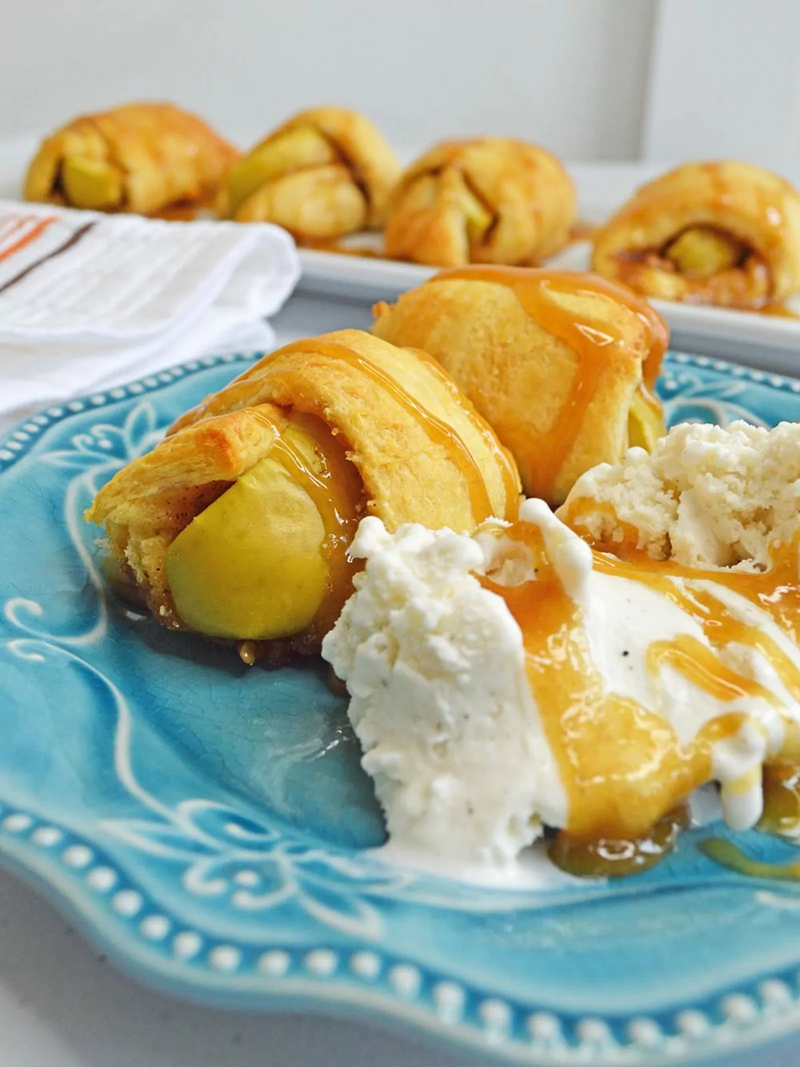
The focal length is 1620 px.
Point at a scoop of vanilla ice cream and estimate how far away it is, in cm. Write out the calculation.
Location: (444, 697)
Endpoints: (380, 521), (495, 863)
Size in pixels = √((495 - 380)² + (863 - 521)²) = 361 px
True size ≈ 5.9 cm
Distance from the camera = focal length · true size / size in pixels = 1620 · 5.9 / 361 = 26.5 cm
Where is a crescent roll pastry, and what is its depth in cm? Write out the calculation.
Location: (298, 487)
Endpoints: (125, 570), (471, 407)
Size in pixels = √((471 - 125)² + (570 - 407)²) = 382 px
True size ≈ 7.3 cm
Distance from the camera = focal length · true size / size in pixels = 1620 · 7.3 / 382 = 31.0 cm
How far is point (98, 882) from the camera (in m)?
0.235
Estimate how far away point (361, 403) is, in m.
0.310
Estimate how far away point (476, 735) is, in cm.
26.2
